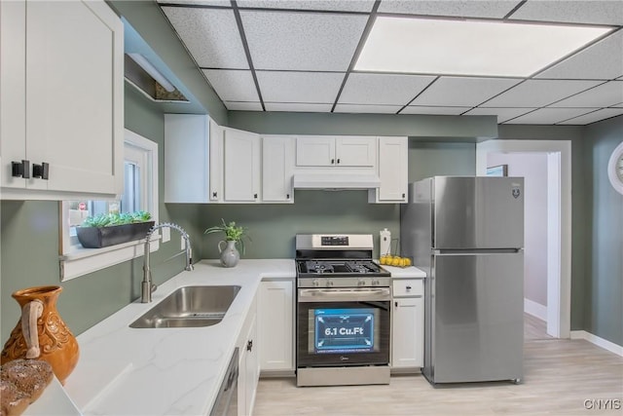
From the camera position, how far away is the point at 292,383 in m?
2.57

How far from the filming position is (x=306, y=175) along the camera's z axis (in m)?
2.83

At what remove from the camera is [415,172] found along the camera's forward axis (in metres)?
3.26

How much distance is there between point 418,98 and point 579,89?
1160mm

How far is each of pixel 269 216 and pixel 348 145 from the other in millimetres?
1047

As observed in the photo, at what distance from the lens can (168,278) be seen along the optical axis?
225cm

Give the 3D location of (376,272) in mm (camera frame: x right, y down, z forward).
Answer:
(535, 531, 2580)

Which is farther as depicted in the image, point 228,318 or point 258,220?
point 258,220

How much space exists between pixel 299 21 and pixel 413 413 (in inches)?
101

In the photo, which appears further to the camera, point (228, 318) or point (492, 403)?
point (492, 403)

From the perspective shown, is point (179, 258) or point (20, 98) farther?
point (179, 258)

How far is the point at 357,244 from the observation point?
10.1 ft

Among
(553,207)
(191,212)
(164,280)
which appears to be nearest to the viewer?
(164,280)

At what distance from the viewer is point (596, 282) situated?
10.8ft

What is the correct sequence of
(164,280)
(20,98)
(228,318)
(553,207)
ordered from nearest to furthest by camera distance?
1. (20,98)
2. (228,318)
3. (164,280)
4. (553,207)

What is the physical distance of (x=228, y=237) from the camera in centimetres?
279

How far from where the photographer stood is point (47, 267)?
1.12m

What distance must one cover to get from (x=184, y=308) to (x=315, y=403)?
120 cm

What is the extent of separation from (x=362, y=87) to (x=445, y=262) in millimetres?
1507

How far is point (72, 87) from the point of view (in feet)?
2.69

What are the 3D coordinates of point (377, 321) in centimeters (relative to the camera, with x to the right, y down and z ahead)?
(53, 92, 253)

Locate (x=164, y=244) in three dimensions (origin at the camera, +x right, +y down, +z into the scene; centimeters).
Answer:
(-103, 25, 220)

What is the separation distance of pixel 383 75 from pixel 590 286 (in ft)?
10.9
